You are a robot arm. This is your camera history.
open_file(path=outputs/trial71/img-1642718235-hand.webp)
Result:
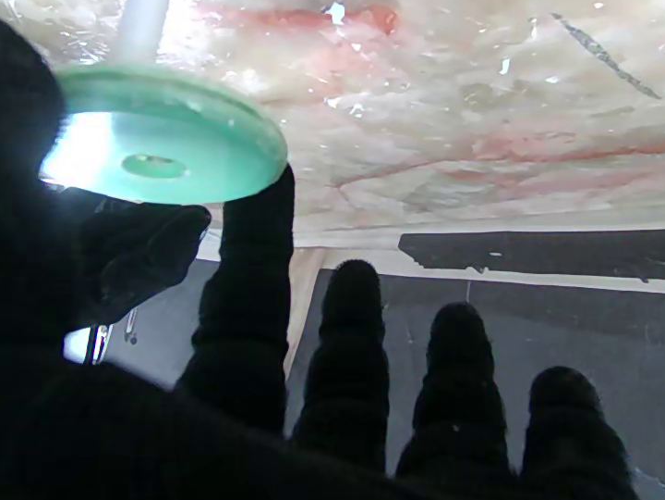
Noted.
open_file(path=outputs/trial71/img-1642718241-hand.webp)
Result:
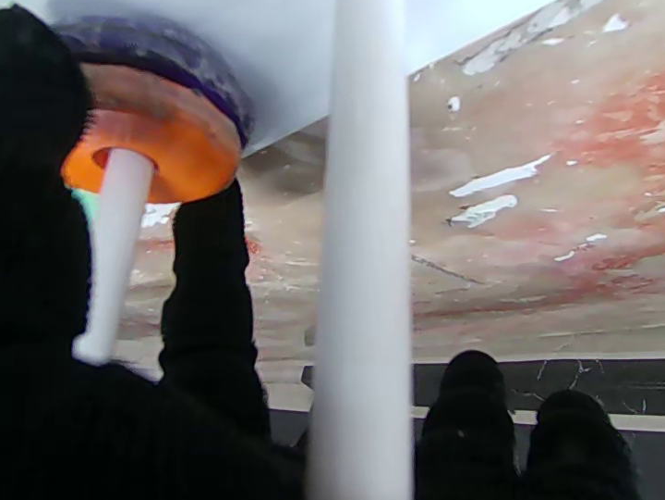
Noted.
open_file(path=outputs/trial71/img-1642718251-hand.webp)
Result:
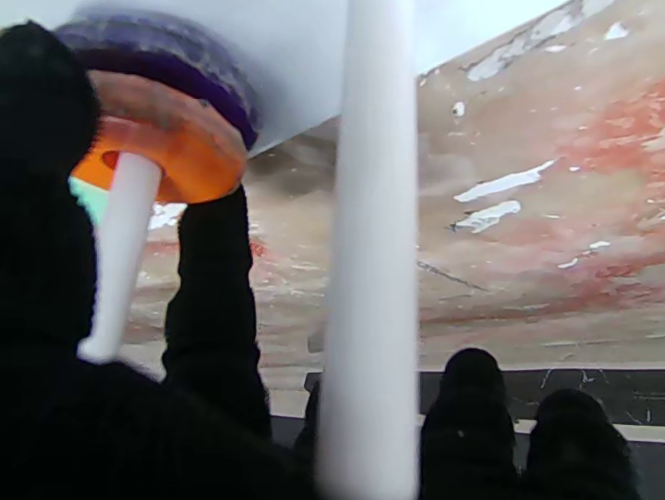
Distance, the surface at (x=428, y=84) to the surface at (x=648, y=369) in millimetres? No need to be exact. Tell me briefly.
Around 437 mm.
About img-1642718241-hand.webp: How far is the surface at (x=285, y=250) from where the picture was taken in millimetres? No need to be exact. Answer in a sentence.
It's roughly 277 mm from the lens.
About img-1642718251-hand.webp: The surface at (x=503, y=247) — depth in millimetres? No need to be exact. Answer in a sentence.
Its depth is about 267 mm.
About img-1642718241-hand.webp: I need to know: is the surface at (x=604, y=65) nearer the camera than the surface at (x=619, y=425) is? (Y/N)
Y
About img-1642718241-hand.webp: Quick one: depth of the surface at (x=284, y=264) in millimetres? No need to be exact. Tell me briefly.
302 mm.
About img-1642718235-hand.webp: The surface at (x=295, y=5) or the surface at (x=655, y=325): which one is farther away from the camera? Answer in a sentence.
The surface at (x=655, y=325) is farther.
